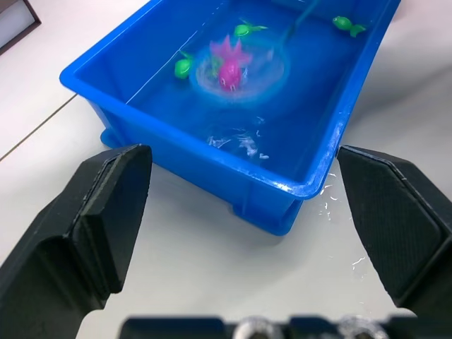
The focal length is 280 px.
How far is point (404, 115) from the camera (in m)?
0.274
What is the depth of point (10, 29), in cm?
34.8
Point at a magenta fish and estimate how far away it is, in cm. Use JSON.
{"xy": [234, 59], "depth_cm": 26.7}
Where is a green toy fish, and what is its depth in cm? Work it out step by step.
Location: (341, 22)
Edges: (332, 19), (359, 32)
Size in the image = sqrt((359 - 332)^2 + (32 - 19)^2) = 30 px
True size: about 3.3 cm
Depth = focal length * true size / size in the image = 280 * 3.3 / 30 = 30.8 cm
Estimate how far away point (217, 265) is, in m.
0.208
